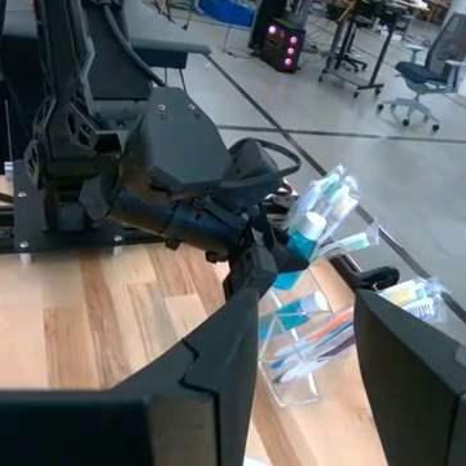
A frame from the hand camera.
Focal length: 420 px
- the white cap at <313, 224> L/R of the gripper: right
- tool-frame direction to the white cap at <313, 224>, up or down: down
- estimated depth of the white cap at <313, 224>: 47 cm
